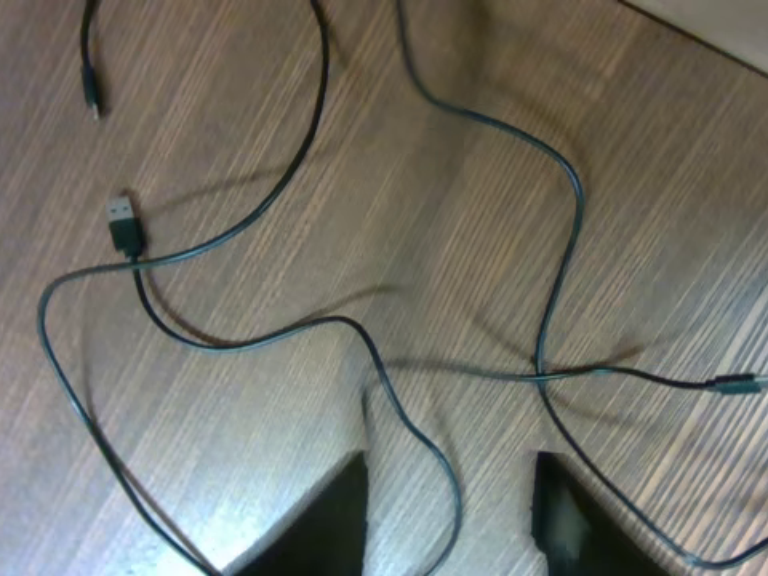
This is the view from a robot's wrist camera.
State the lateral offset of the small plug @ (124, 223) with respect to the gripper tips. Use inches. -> left: 7.4 inches
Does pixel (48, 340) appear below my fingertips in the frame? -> no
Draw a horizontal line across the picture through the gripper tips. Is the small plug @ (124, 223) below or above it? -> above
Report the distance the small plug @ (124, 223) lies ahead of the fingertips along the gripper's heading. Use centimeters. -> approx. 20.2 centimeters
